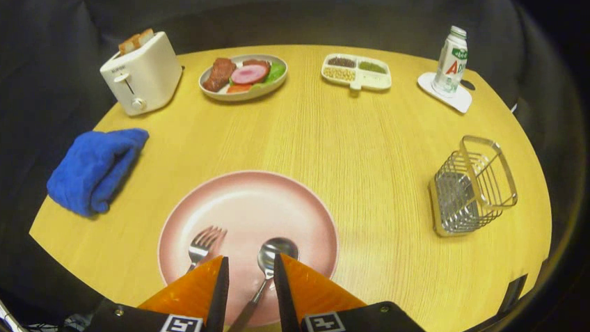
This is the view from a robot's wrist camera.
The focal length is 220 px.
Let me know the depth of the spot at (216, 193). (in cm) about 25.9 centimeters
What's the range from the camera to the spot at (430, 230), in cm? about 23.4 centimeters
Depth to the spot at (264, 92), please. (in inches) about 15.6 inches
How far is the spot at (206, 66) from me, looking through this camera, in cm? about 52.7 centimeters
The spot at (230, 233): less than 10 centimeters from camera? no
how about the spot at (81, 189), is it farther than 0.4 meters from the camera no
